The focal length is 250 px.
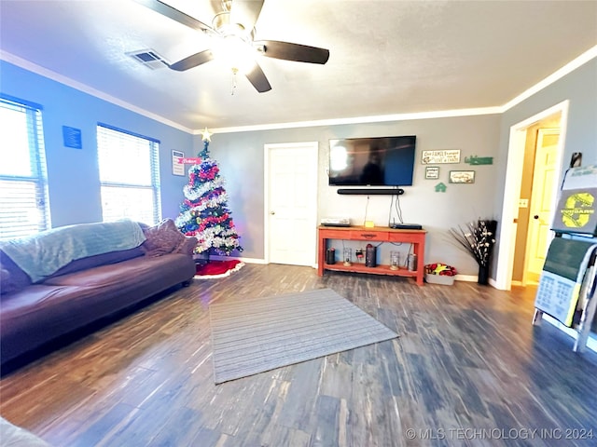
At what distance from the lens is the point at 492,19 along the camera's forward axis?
1.69 meters

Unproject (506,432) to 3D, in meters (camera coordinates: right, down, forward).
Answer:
(1.06, 1.07, 1.25)

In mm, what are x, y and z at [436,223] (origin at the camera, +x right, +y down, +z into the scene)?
(2073, -7, 3697)

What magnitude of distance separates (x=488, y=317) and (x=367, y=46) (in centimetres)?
281

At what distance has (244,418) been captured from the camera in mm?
1327

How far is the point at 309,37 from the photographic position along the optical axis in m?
1.92

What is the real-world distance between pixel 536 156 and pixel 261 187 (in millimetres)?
3993

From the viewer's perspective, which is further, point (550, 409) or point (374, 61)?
point (374, 61)

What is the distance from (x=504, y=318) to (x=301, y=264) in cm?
283

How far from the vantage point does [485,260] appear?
11.2 feet

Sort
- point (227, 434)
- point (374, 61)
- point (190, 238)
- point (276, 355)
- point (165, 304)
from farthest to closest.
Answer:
point (190, 238)
point (165, 304)
point (374, 61)
point (276, 355)
point (227, 434)

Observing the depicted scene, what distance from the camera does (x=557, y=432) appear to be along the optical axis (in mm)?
1257

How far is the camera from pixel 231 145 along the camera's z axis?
4461mm

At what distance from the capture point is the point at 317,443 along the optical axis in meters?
1.19

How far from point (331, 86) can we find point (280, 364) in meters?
2.77

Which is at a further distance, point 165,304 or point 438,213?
point 438,213

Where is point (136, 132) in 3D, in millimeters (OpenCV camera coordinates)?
(-2326, -1307, 3525)

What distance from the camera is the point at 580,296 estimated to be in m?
1.94

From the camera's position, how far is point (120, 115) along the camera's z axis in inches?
130

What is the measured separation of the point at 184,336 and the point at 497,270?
152 inches

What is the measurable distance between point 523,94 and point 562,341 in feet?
8.73

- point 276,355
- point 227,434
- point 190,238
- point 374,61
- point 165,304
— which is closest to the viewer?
point 227,434

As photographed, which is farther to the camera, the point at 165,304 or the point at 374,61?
the point at 165,304
